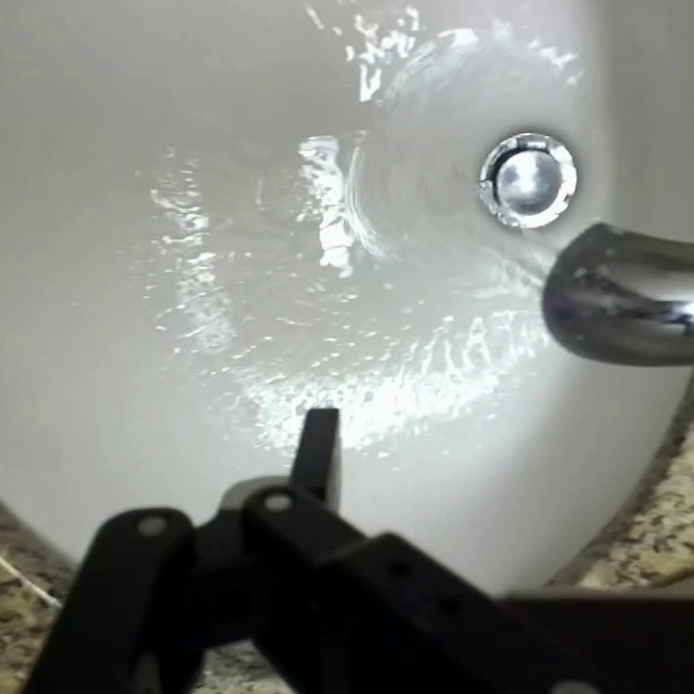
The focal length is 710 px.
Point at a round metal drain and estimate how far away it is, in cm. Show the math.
Position in the image: (526, 179)
Edge pixels: (479, 180), (575, 180)
Span in the image = 575 - 479 = 96 px
Physical span ≈ 5.5 cm
Distance from the camera = focal length · physical span / span in the image = 710 · 5.5 / 96 = 40.7 cm
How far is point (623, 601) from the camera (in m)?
0.095
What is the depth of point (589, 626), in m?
0.091
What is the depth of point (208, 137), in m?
0.366
